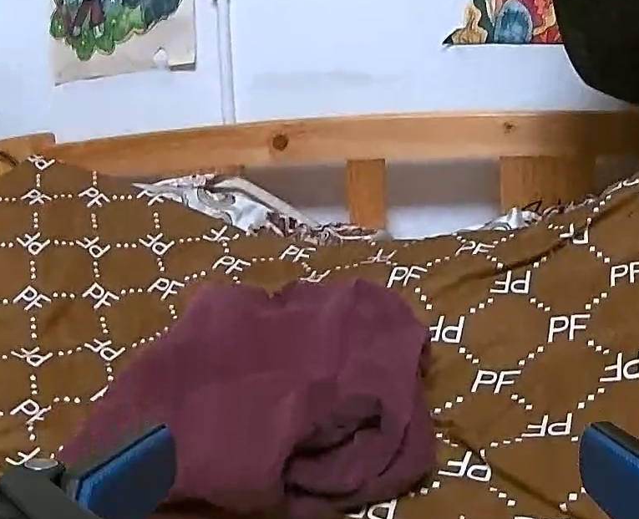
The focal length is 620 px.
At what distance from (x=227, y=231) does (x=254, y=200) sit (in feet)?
0.291

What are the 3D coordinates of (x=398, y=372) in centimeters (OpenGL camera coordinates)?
(4.9, -7.1, -38.6)

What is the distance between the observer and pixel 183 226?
723mm

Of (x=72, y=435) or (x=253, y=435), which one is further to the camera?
(x=72, y=435)

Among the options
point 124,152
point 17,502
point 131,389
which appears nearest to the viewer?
point 17,502

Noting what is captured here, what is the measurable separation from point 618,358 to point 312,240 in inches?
15.31

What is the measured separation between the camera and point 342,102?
825 mm

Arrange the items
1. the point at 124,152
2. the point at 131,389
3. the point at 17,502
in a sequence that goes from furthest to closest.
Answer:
the point at 124,152, the point at 131,389, the point at 17,502

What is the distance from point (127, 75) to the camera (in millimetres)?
887

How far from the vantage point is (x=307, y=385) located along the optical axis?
0.382 metres

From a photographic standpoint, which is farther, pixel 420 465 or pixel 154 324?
pixel 154 324

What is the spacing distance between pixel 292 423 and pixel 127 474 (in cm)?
25.1

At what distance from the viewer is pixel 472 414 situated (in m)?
0.422

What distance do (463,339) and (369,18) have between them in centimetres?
48.5

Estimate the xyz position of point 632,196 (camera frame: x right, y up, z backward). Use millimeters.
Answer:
(281, 58, -513)

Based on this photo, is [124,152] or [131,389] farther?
[124,152]

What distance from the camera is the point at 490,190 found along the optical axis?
0.771m

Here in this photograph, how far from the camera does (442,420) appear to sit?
0.418 meters

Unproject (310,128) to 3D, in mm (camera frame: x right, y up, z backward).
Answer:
(-13, 165, -780)

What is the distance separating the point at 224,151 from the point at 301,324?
0.395m

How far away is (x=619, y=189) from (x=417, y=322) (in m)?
0.236

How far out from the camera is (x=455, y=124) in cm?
73.3

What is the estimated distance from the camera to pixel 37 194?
0.684 m
